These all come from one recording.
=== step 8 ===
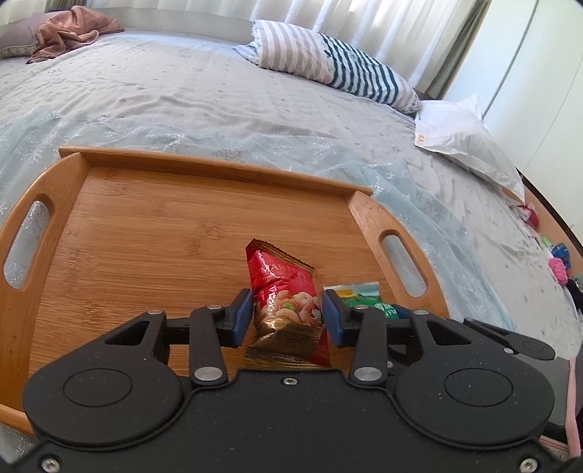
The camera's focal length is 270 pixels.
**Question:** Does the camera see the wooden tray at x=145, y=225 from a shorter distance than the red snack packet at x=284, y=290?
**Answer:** No

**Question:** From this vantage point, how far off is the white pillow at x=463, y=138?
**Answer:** 0.782 metres

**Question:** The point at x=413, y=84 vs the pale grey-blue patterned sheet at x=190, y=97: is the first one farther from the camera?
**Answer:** Yes

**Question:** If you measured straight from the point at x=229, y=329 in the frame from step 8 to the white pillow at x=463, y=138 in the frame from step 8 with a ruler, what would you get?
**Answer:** 1.000 metres

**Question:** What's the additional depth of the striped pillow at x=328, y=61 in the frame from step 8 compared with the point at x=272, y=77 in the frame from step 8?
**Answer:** 0.162 metres

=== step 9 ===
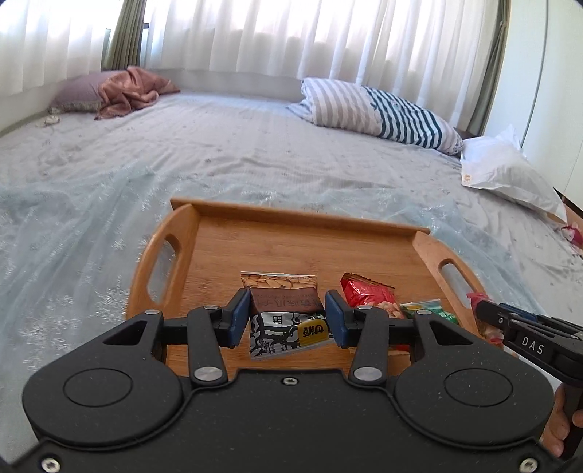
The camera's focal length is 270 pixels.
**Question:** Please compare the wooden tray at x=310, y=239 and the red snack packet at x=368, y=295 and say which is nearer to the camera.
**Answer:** The red snack packet

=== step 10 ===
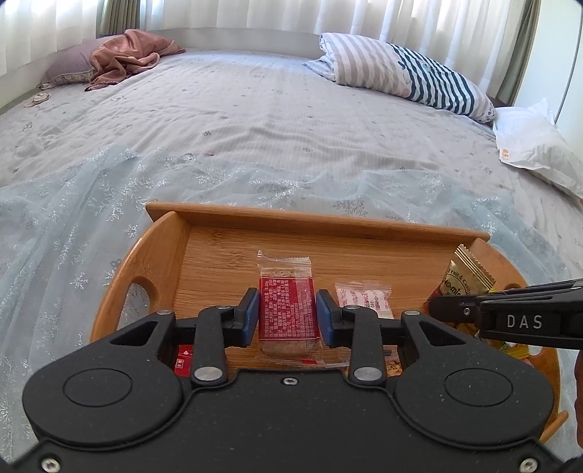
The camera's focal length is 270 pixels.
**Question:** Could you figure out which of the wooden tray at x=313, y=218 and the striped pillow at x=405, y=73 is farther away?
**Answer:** The striped pillow

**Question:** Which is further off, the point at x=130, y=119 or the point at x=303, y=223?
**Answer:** The point at x=130, y=119

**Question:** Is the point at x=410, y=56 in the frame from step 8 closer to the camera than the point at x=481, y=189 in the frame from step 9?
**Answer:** No

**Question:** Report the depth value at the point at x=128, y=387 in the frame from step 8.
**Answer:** 0.047 metres

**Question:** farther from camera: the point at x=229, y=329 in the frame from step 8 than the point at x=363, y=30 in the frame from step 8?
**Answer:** No

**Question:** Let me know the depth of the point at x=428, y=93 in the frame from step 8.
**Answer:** 1.551 metres

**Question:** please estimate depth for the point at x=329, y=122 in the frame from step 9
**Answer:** 1.050 metres

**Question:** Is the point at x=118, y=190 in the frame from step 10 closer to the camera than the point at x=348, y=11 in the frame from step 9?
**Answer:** Yes

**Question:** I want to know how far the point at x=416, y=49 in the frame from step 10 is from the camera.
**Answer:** 1.155 metres

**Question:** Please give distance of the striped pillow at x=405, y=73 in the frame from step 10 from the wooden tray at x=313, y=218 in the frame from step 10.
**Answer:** 0.991 metres

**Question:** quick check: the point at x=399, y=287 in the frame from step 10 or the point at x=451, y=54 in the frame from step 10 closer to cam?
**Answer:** The point at x=399, y=287 in the frame from step 10

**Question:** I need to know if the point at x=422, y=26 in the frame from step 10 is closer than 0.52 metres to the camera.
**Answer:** No

